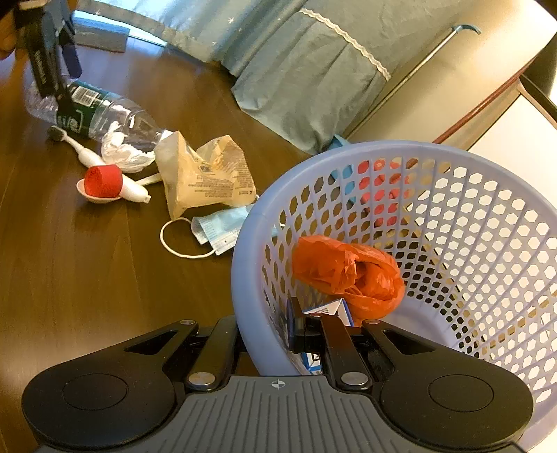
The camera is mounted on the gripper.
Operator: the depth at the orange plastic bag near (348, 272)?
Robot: 0.158 meters, roughly.
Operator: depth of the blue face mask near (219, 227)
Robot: The depth is 0.277 meters.
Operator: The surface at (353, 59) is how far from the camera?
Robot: It's 0.578 meters away.
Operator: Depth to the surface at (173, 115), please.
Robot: Somewhere near 0.410 meters.
